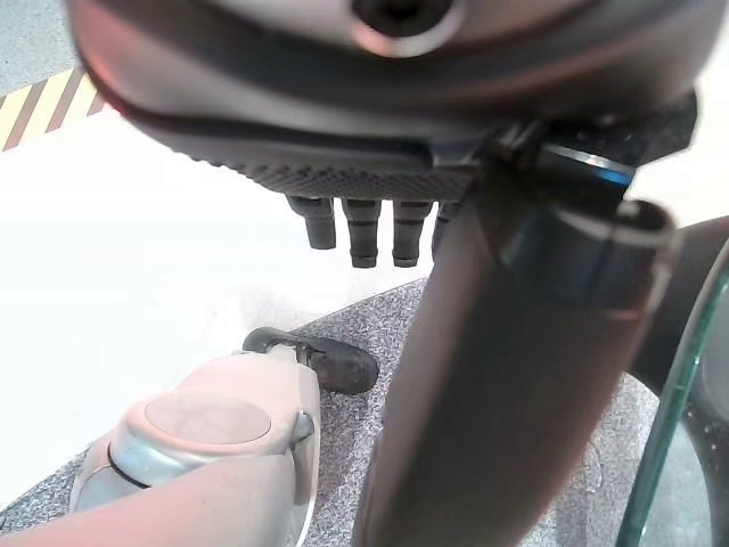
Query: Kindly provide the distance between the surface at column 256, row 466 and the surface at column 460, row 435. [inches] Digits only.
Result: 5.9
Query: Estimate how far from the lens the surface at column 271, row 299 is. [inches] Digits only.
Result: 21.3
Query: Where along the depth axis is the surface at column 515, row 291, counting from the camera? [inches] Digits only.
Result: 2.4
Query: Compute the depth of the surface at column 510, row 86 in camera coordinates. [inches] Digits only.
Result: 2.0
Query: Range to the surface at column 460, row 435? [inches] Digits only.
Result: 2.9
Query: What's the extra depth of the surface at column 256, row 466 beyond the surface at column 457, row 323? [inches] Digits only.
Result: 4.5
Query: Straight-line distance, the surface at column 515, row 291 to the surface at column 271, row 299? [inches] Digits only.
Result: 20.5
